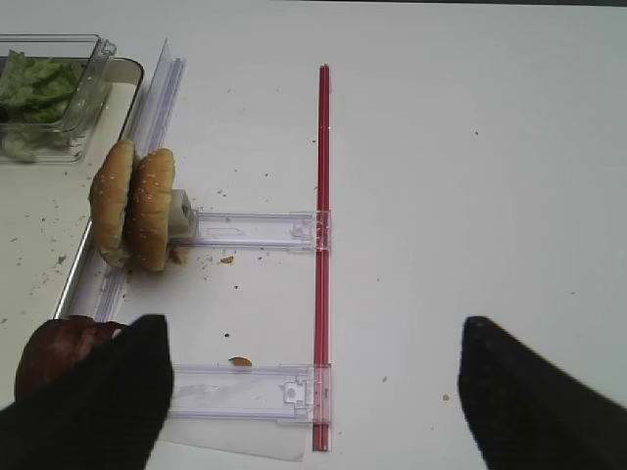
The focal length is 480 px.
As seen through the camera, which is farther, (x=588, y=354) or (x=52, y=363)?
(x=588, y=354)

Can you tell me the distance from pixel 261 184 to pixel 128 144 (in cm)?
12.4

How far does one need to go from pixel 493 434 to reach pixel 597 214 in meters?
0.364

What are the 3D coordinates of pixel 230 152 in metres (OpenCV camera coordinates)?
(-0.079, -0.062, 0.439)

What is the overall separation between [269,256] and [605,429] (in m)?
0.315

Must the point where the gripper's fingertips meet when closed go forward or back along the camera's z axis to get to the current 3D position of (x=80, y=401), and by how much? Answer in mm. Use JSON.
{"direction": "back", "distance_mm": 40}

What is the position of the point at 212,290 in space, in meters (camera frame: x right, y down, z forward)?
(-0.078, 0.053, 0.359)

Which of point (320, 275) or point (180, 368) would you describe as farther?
point (320, 275)

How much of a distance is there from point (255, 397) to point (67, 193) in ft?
0.774

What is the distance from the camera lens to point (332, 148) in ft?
1.459

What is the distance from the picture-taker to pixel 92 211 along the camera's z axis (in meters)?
0.311

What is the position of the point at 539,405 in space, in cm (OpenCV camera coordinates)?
(3.8, 3.1, 8.2)

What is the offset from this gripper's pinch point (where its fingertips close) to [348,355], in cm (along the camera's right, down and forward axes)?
(2.2, 6.0, 21.0)

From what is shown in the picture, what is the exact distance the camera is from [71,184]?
410 millimetres

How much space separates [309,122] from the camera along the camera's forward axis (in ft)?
1.524

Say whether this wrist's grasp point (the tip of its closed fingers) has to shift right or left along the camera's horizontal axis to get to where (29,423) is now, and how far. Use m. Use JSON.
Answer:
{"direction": "left", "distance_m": 0.043}

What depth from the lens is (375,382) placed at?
0.320 metres

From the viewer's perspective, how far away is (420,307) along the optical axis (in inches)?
13.81

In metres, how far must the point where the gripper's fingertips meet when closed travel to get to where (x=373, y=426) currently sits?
0.211

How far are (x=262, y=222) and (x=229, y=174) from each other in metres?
0.061

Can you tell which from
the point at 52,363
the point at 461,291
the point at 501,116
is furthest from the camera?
the point at 501,116

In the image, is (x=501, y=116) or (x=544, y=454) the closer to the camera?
(x=544, y=454)

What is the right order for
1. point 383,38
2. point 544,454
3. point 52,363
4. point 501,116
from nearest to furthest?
point 544,454
point 52,363
point 501,116
point 383,38

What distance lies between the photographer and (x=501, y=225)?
15.53 inches

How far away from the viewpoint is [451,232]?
1.280 ft

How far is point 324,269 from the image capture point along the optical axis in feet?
1.209

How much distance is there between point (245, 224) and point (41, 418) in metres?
0.319
